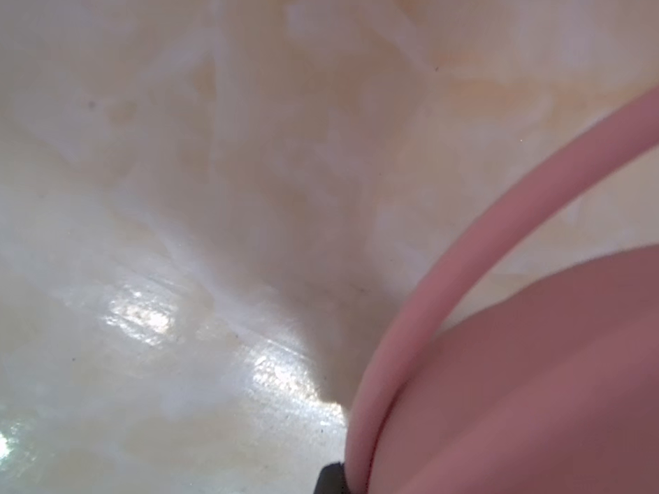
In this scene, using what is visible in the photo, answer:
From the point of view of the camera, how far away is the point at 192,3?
71 mm

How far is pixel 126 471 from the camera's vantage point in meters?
0.113

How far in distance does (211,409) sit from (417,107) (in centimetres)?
7.4

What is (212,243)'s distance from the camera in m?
0.089

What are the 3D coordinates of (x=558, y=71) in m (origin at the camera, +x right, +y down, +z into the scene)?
(0.039, -0.028, 0.077)

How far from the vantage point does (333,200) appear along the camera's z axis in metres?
0.086

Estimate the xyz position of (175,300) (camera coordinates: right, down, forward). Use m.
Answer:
(-0.029, 0.009, 0.093)

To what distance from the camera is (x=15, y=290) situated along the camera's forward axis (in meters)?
0.091

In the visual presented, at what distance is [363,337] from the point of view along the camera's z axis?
99 mm

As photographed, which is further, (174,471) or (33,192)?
(174,471)

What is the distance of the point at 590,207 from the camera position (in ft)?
0.297

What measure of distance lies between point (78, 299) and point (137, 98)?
39 mm

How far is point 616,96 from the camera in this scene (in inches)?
3.12

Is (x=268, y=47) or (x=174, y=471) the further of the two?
(x=174, y=471)

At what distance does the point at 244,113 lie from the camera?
78 millimetres

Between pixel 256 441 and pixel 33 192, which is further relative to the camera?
pixel 256 441

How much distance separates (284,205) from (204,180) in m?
0.014

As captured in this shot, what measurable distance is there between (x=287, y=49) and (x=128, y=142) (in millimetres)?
31

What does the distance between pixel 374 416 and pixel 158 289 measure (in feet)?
0.158

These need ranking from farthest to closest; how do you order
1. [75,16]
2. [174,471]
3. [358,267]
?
[174,471] → [358,267] → [75,16]

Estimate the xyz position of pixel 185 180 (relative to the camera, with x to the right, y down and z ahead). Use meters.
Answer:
(-0.025, -0.011, 0.083)

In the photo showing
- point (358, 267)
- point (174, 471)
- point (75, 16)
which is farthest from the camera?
point (174, 471)

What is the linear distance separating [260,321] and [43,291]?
0.040 meters
